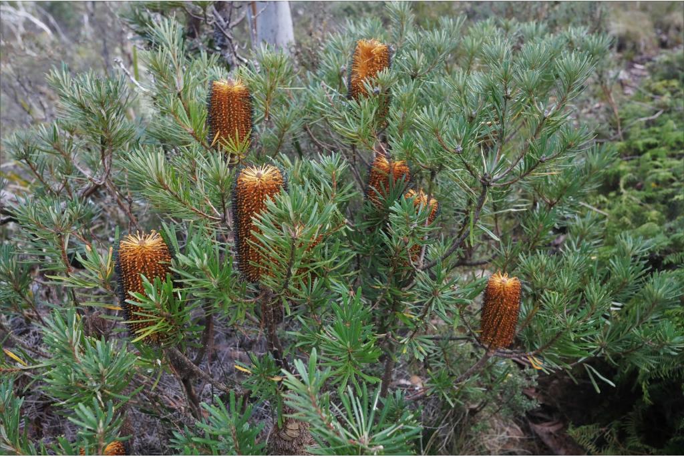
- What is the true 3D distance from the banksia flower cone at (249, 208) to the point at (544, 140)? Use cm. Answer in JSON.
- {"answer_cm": 43.1}
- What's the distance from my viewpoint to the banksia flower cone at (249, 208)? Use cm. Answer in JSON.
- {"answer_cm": 94.9}
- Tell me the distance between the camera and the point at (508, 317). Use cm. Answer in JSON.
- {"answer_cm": 116.7}
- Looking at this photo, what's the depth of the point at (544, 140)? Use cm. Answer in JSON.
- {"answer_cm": 104.9}
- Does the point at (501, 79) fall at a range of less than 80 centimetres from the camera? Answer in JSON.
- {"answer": false}
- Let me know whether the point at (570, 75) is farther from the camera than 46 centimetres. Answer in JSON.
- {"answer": true}
